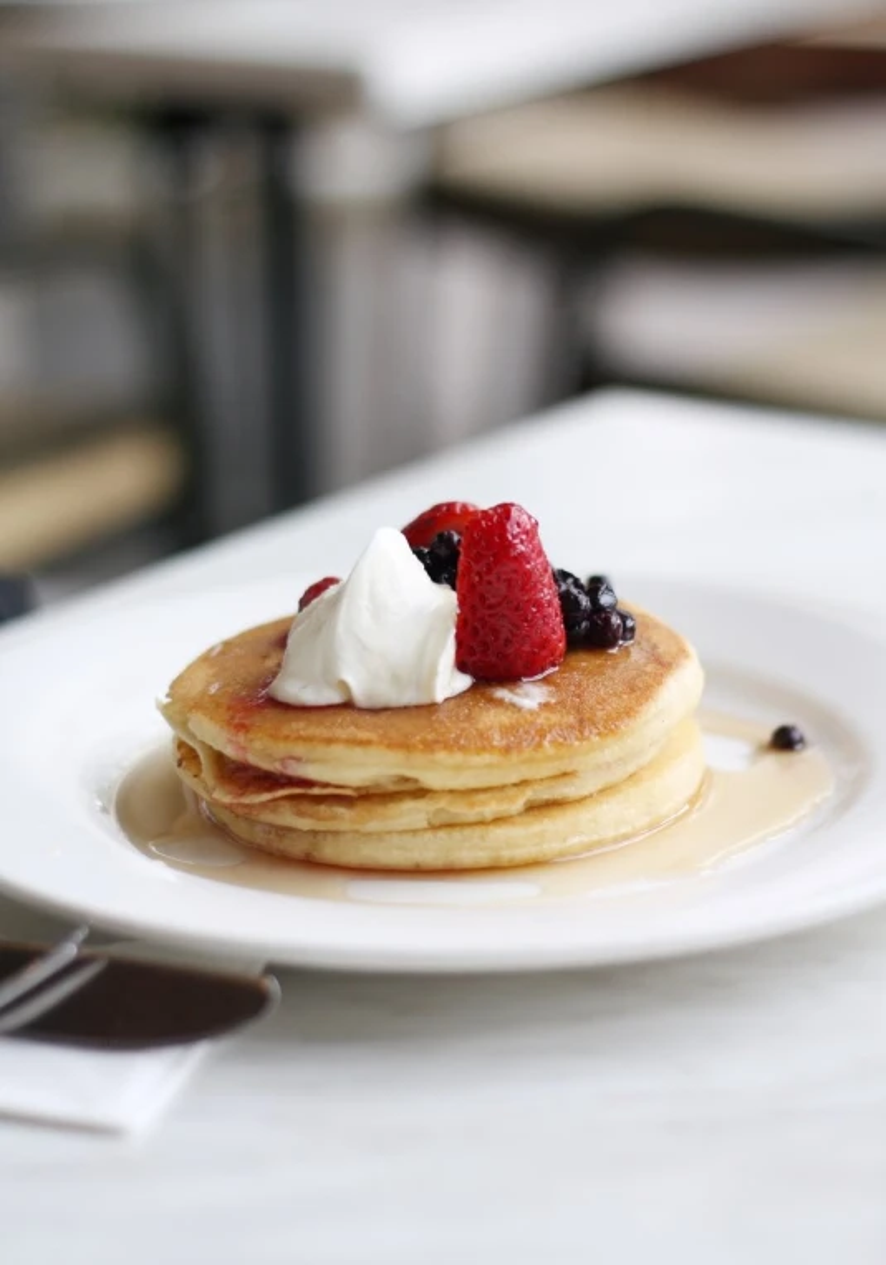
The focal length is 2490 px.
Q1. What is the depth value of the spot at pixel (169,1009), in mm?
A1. 431

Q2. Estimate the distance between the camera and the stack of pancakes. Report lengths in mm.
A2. 490

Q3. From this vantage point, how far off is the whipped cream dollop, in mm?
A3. 508

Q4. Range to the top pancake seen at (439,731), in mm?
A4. 495

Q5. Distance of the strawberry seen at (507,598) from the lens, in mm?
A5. 509

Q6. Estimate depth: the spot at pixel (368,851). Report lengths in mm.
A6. 496

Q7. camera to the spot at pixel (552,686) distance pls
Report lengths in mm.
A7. 517

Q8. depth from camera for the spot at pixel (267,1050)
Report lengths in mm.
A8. 439

